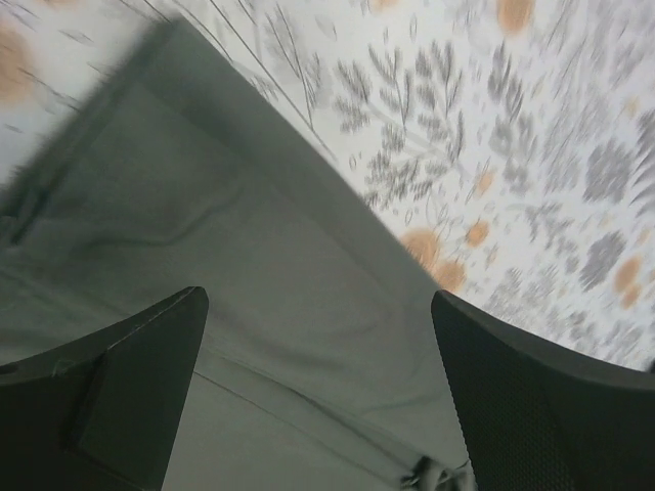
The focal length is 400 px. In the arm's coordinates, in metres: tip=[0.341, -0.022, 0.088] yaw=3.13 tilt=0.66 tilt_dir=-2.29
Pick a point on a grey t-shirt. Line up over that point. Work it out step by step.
Grey t-shirt: at (236, 266)
Spot straight below the gripper: (251, 232)
Gap right in the image ≈ -0.009 m
Gap up in the image ≈ -0.018 m
Image right, in the arm's axes = (cos(yaw), sin(yaw)) = (cos(3.13), sin(3.13)) = (-1.000, 0.012)
Image up, in the arm's axes = (-sin(yaw), cos(yaw)) = (-0.012, -1.000)
Move = gap right · image right + gap up · image up = -0.009 · (-1.000, 0.012) + (-0.018) · (-0.012, -1.000) = (0.009, 0.018) m
Goal = tip + move = (0.341, -0.022) + (0.009, 0.018) = (0.350, -0.004) m
Distance to move = √(0.009² + 0.018²) = 0.02012 m
Lined up before the move (within 0.02 m)? 0.02012 ≥ 0.02, so no
